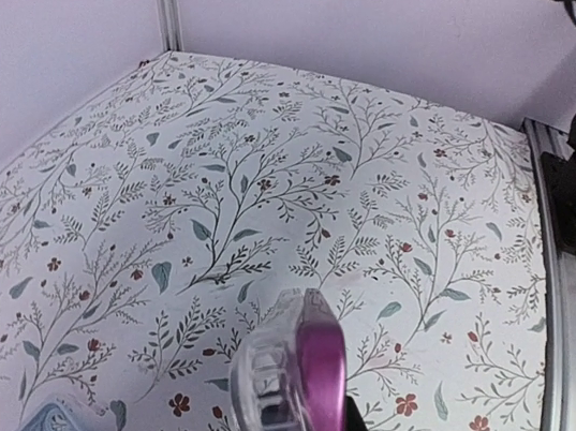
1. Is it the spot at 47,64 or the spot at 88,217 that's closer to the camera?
spot at 88,217
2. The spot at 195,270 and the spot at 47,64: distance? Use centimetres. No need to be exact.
45
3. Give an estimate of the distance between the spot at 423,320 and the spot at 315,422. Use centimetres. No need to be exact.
25
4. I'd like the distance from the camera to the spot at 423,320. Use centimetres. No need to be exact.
29
